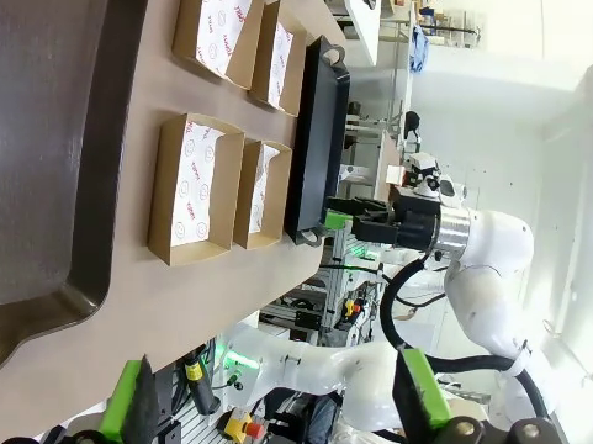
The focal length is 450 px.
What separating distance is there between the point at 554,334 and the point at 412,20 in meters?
3.172

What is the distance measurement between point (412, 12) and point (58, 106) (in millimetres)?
3914

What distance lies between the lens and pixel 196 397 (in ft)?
2.690

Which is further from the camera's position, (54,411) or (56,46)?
(54,411)

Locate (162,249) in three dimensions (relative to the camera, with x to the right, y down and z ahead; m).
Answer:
(-0.127, 0.026, 0.410)

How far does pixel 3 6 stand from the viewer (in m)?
0.205

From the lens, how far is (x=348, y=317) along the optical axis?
2574mm

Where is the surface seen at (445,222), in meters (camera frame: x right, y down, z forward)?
(0.223, 0.001, 0.643)

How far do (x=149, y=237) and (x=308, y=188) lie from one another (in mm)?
499

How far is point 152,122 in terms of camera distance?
1.260 feet

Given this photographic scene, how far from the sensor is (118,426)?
9.7 cm

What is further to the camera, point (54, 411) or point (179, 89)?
point (179, 89)

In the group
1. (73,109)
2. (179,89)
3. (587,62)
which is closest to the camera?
(73,109)

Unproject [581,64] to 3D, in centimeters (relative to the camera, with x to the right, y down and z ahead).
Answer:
(284.0, -153.7, 361.0)

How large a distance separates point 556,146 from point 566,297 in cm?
177.2

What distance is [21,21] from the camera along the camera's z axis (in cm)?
22.1

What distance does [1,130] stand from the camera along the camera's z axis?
22.7 centimetres

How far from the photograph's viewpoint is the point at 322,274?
2.409 meters

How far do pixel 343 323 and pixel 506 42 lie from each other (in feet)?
11.314

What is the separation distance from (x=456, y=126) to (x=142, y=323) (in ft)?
16.108

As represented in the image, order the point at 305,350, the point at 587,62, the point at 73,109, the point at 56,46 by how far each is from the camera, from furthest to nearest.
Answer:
the point at 587,62
the point at 305,350
the point at 73,109
the point at 56,46

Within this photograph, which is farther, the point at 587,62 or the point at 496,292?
the point at 587,62

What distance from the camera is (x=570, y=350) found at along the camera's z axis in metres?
3.225
